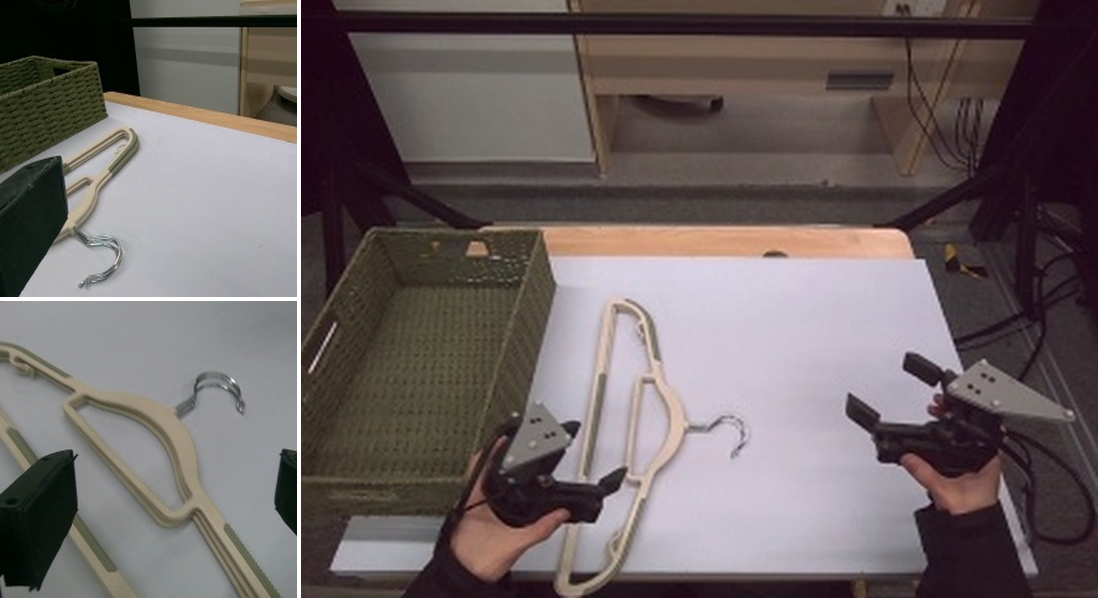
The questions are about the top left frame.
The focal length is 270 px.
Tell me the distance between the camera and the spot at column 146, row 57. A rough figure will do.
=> about 185cm
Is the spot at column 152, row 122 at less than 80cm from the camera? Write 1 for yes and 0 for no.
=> 1
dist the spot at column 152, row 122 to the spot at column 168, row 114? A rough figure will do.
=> about 8cm
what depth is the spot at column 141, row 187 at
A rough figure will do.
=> about 39cm
